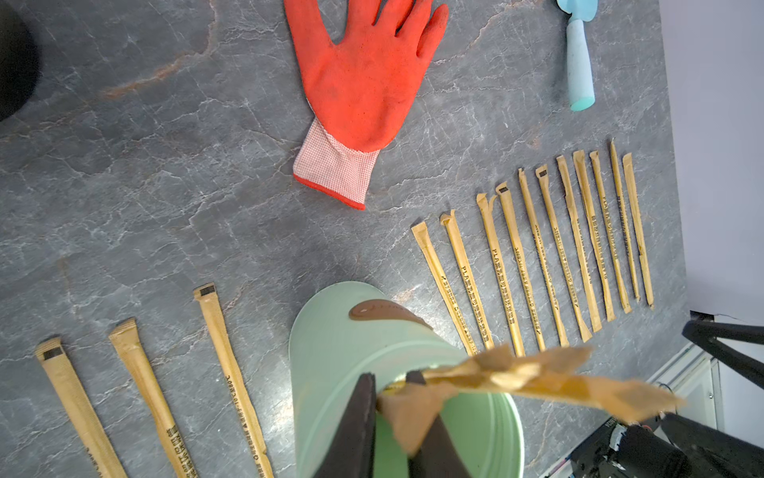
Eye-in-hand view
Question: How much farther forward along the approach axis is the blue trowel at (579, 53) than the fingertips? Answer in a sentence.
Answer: Along the tool axis, the blue trowel at (579, 53) sits beyond the tool tip by 31.7 cm.

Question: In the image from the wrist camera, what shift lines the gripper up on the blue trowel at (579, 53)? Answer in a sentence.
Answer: The horizontal and vertical correction to target the blue trowel at (579, 53) is 23.3 cm to the right and 12.5 cm up.

